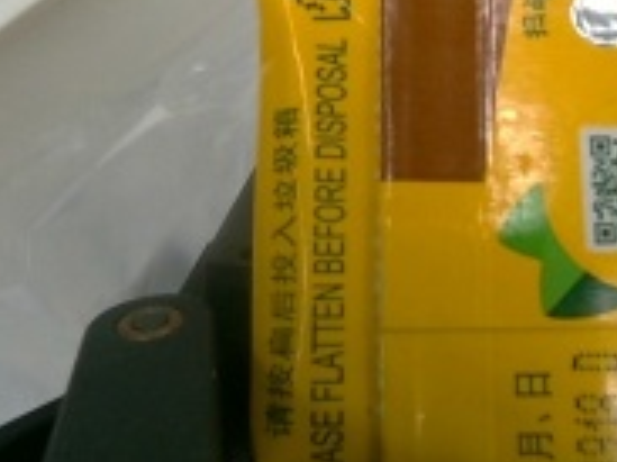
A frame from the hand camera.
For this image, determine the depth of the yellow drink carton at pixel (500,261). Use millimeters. 69 mm
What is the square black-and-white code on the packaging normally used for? It is scanned with a phone or reader to open a link or get information.
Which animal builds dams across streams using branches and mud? The beaver
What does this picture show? It shows a close-up of yellow packaging with Chinese and English printing, next to a dark gripper part.
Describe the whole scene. Yellow packaging with a brown panel, a green shape and sideways Chinese and English text fills the right side. A dark part with a round metal fitting is at the lower left. Behind it is a pale, greyish-white surface with a slight sheen.
